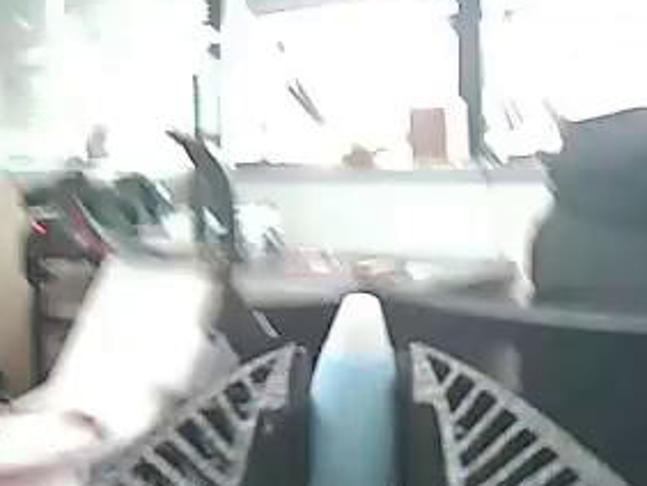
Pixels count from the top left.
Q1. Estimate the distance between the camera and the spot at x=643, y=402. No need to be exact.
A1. 73cm from the camera.

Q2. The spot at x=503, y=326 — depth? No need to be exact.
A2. That's 79cm.

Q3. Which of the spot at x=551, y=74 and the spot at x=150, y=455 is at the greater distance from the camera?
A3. The spot at x=551, y=74 is more distant.

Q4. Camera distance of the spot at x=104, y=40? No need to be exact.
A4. 276cm, roughly.

